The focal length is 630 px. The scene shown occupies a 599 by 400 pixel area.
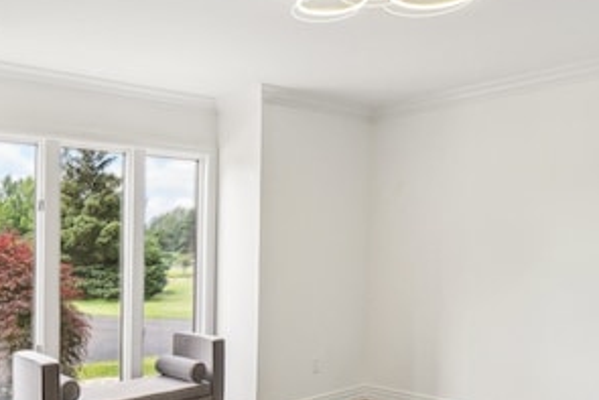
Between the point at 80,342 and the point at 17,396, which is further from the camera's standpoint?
the point at 80,342

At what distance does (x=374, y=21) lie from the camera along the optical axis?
137 inches

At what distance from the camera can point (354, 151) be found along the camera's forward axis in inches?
215

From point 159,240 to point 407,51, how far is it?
87.7 inches

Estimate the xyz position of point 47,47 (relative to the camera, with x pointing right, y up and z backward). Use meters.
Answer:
(-1.48, 0.88, -3.69)

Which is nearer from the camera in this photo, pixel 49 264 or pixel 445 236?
pixel 49 264

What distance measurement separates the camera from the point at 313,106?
201 inches

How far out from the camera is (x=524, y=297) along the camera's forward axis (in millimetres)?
4631

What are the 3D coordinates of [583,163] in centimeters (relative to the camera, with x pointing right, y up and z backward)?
(189, 22, -445)

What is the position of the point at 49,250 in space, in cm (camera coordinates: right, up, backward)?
(-167, -34, -406)

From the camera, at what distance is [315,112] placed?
5.15 m

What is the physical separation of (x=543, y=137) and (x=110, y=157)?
3068 millimetres

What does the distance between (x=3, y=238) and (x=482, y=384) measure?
3.61m

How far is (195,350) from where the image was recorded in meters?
4.40

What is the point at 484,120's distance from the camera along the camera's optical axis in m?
4.95

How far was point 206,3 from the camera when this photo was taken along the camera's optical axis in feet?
10.3

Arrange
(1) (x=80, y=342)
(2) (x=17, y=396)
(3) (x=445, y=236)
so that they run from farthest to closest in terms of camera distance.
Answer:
1. (3) (x=445, y=236)
2. (1) (x=80, y=342)
3. (2) (x=17, y=396)

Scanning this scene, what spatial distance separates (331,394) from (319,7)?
3191 millimetres

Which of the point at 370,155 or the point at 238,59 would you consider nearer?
the point at 238,59

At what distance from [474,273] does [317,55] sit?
2.09 meters

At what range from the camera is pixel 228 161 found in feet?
16.3

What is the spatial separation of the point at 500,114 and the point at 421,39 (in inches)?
53.7

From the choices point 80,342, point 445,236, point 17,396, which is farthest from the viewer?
point 445,236
